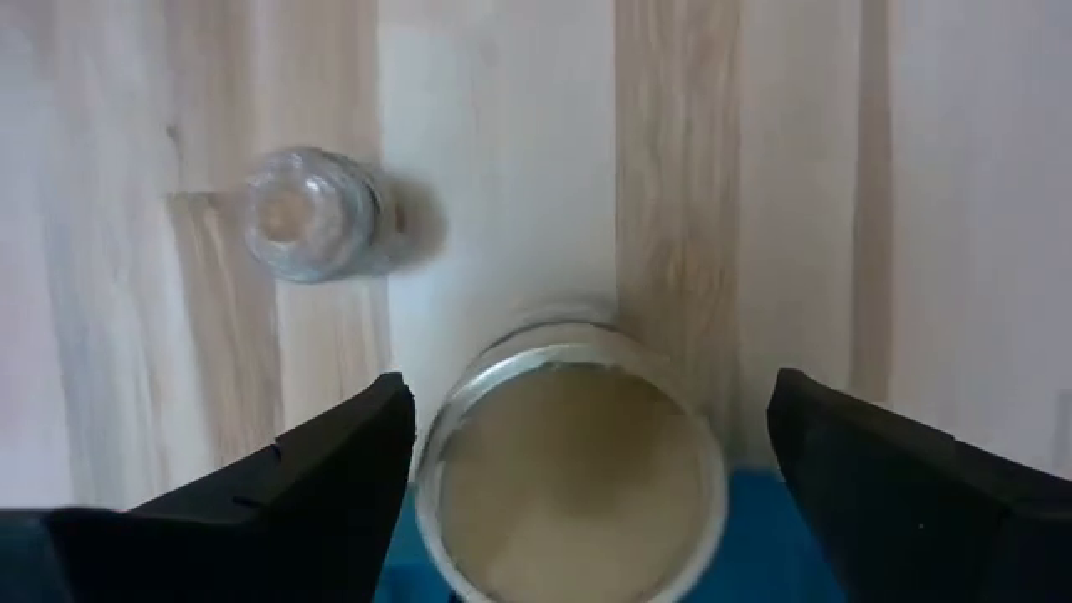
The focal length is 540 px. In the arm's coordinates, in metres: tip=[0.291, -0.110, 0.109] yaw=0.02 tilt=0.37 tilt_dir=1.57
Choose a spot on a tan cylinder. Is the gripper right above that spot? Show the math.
Tan cylinder: pixel (572, 463)
Spot straight below the gripper: (591, 402)
Gap right in the picture ≈ -0.004 m
Gap up in the picture ≈ -0.011 m
Picture right, in the arm's axes = (cos(yaw), sin(yaw)) = (cos(0.02), sin(0.02)) = (1.000, 0.020)
Picture up, in the arm's axes = (-sin(yaw), cos(yaw)) = (-0.020, 1.000)
Move = gap right × picture right + gap up × picture up = -0.004 × (1.000, 0.020) + (-0.011) × (-0.020, 1.000) = (-0.004, -0.011) m
New position = tip + move = (0.291, -0.110) + (-0.004, -0.011) = (0.287, -0.121) m
Distance to move = √((-0.004)² + (-0.011)²) = 0.012 m
Lined up (within 0.02 m)? 0.012 < 0.02, so yes
